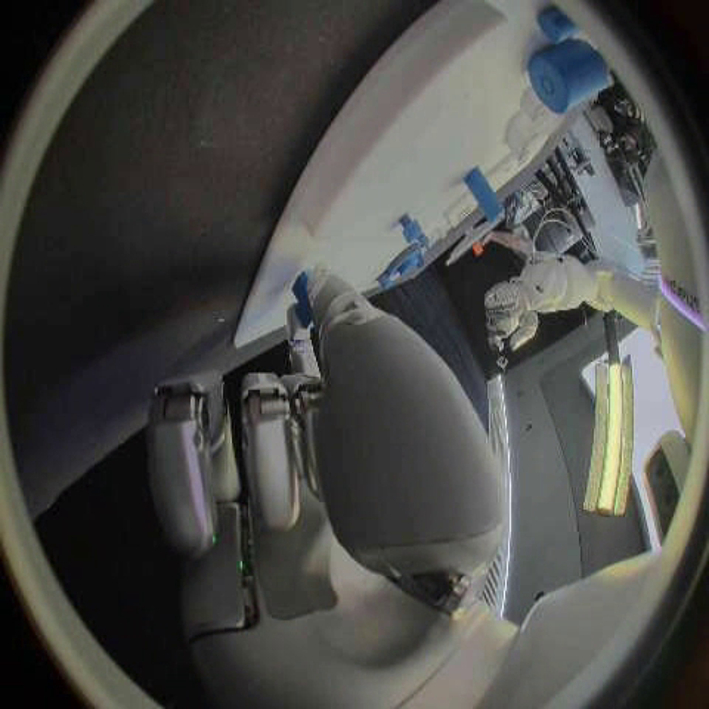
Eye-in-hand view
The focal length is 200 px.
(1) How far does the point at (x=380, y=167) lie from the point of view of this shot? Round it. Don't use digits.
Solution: seven centimetres
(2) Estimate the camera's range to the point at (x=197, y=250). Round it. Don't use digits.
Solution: seven centimetres
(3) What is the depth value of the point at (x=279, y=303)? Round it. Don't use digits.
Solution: fifteen centimetres
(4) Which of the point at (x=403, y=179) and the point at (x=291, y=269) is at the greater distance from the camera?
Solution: the point at (x=291, y=269)
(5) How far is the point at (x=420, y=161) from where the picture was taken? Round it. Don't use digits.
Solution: eight centimetres
